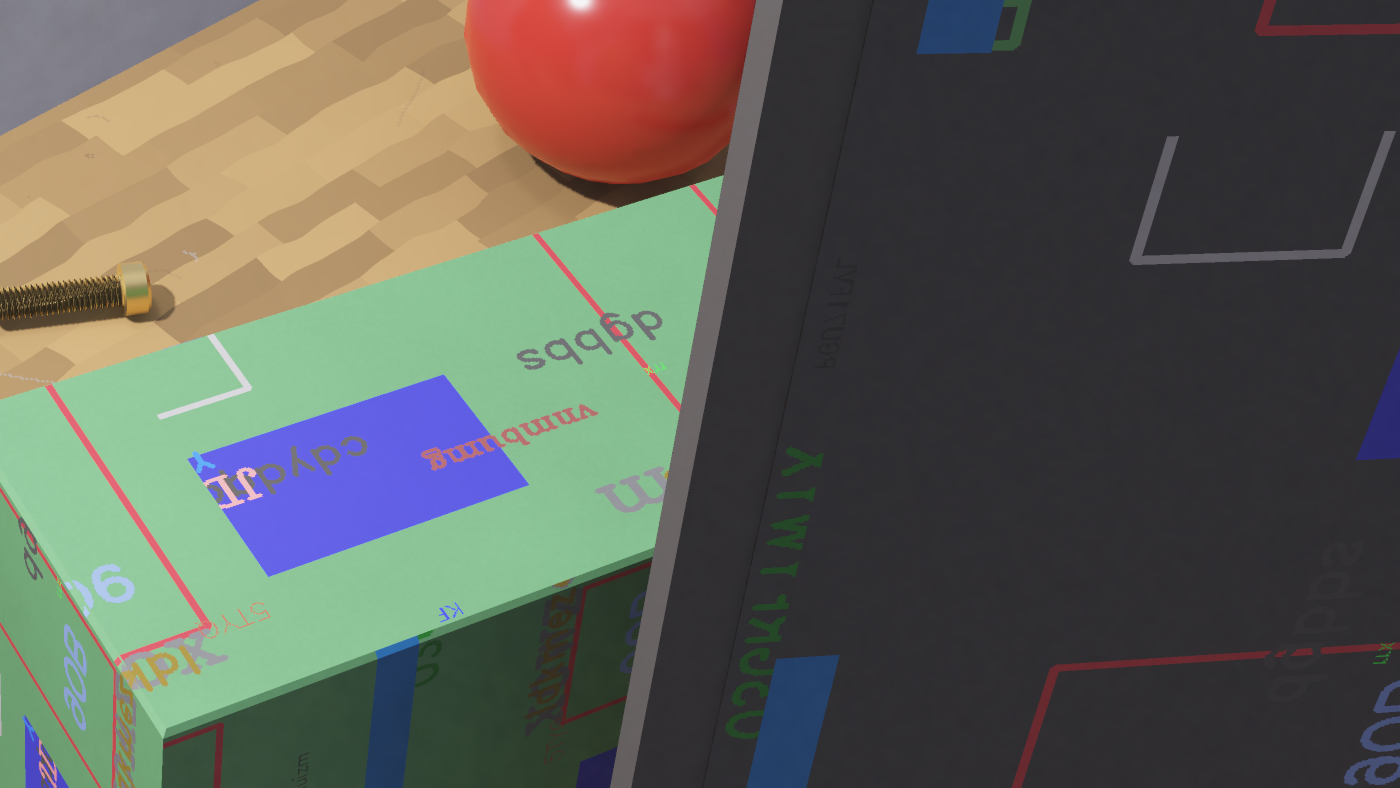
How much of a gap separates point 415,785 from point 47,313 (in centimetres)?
33.1

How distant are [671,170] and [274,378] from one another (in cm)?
34.9

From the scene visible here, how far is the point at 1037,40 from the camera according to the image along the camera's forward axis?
32.0 centimetres

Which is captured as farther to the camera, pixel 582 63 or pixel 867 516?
pixel 582 63

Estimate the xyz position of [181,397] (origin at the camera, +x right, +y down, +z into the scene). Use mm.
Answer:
(-73, 0, 452)

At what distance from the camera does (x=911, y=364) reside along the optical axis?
349 millimetres

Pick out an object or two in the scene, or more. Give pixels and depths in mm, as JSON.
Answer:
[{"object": "bolt", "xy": [82, 294], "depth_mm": 751}]

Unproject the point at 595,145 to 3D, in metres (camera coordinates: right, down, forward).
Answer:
(-0.025, -0.060, 0.783)

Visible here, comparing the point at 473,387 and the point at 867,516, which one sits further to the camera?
the point at 473,387

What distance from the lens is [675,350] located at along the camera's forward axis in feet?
1.551

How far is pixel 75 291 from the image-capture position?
751mm

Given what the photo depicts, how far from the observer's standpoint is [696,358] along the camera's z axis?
1.152 feet

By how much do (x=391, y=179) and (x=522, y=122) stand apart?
42 millimetres

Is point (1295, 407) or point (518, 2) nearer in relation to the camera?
point (1295, 407)

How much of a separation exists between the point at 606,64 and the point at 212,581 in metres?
0.359

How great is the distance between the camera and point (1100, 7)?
31.9 centimetres

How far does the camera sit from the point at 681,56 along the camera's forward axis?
772 millimetres

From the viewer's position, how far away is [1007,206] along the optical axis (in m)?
0.336
